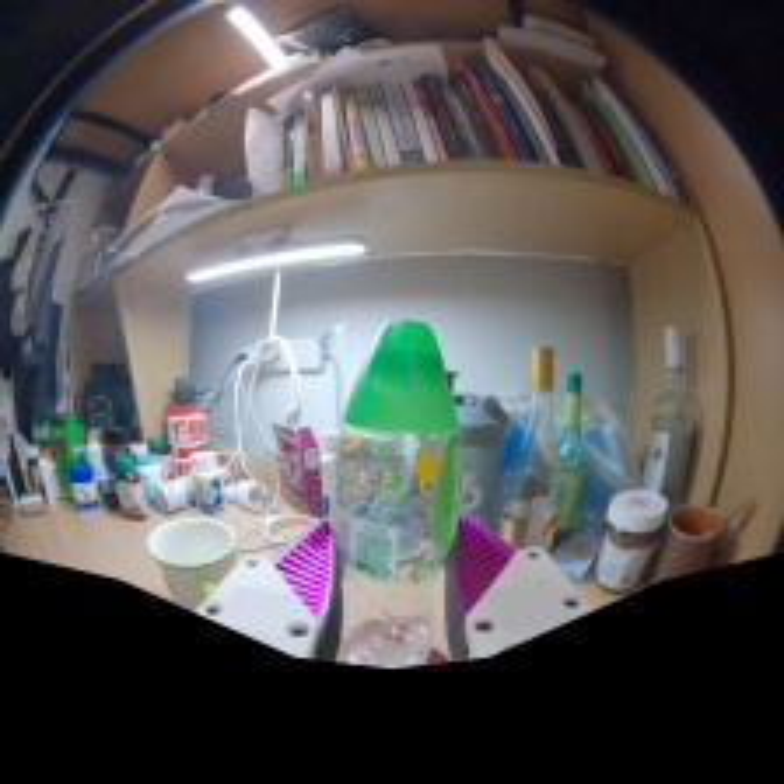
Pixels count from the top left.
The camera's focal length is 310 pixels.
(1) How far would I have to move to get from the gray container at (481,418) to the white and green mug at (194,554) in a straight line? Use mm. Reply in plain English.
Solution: The distance separating the gray container at (481,418) and the white and green mug at (194,554) is roughly 351 millimetres.
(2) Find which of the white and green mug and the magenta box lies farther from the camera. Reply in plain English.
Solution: Measured from the camera, the farther of the white and green mug and the magenta box is the magenta box.
